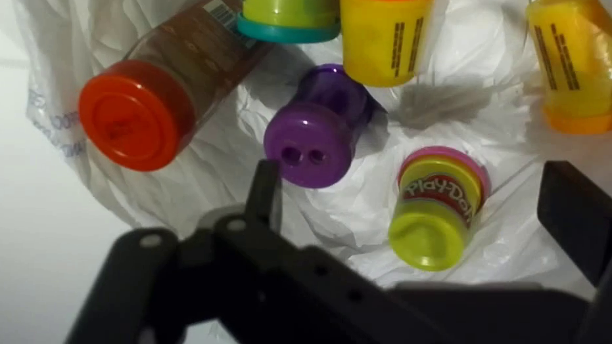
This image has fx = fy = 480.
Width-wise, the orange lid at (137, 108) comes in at 41 mm.
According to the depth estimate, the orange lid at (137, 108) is 181 mm from the camera.
